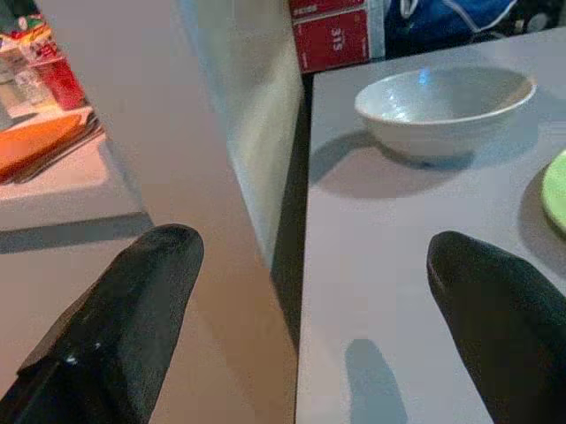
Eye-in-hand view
Along the camera's viewing axis, pixel (x=97, y=103) is 0.243 metres out.
The photo places pixel (x=85, y=362) at a depth of 0.055 metres.
Measured from the camera, pixel (x=232, y=383) is 0.465 metres away.
Pixel (x=126, y=150) is at a depth of 0.265 metres.
The estimated depth of pixel (x=278, y=261) from the camera is 0.360 metres.
